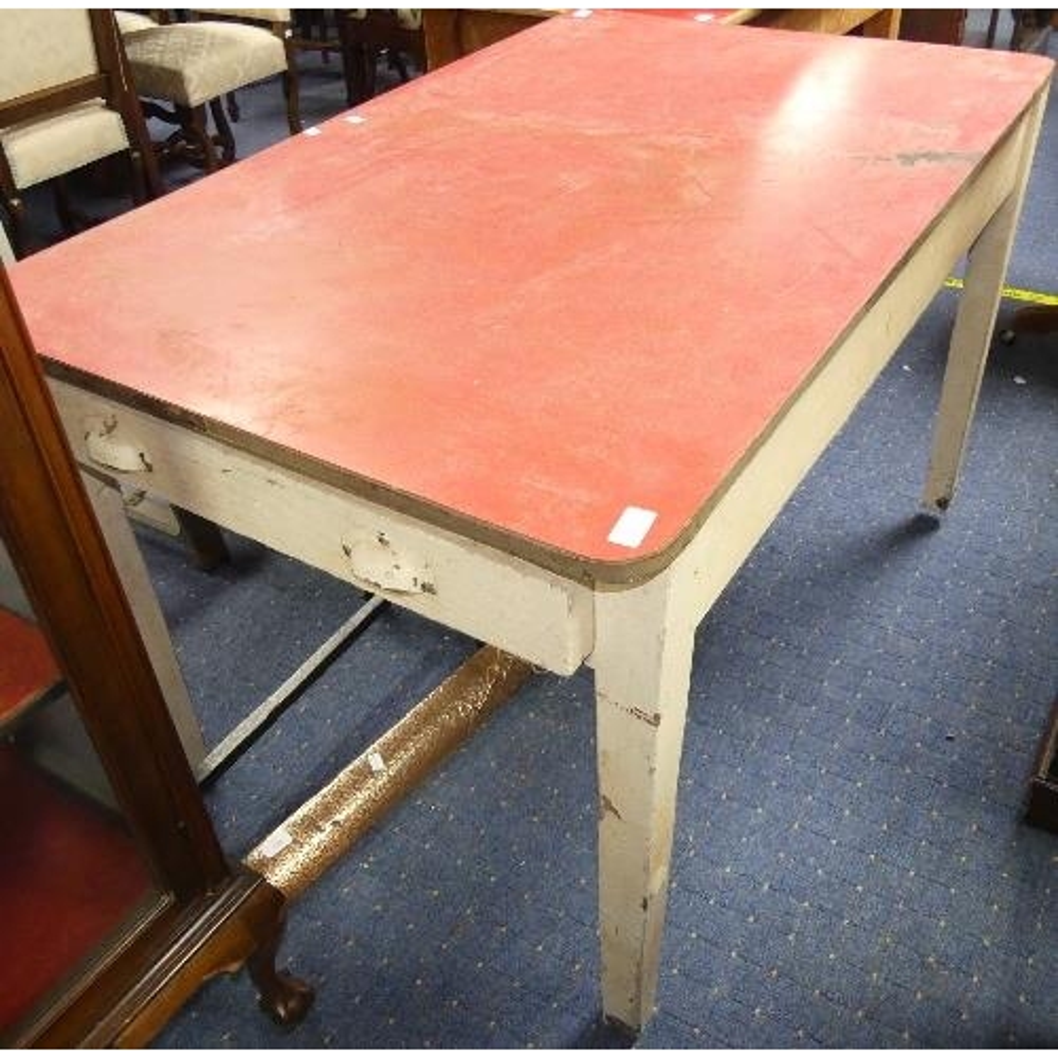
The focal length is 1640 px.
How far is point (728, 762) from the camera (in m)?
2.914
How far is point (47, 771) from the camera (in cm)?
222.0
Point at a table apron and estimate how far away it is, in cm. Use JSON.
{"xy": [335, 532], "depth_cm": 196.7}
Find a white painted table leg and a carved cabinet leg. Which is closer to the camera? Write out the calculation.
White painted table leg: at (640, 781), depth ≈ 200.5 cm
Carved cabinet leg: at (278, 982), depth ≈ 246.2 cm
Comparison: 200.5 < 246.2
Closer to the camera: white painted table leg
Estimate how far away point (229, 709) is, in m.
3.090
